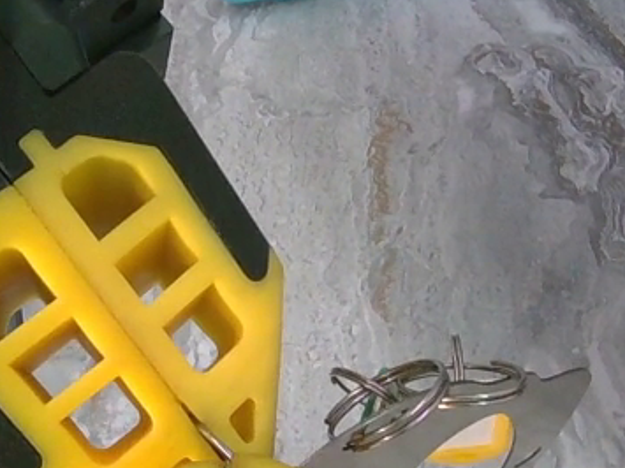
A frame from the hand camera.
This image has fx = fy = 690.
Depth estimate for pixel column 243, row 351, please. Report lengths in cm. 10.2
Say whether pixel column 280, row 73 is located less than 50 centimetres from the camera that shot this. Reply YES or NO. YES
In this picture, how far from the camera is pixel column 347, row 222 in cm? 33.2
Give me the depth of pixel column 113, row 423. Report lengths in cm. 30.0
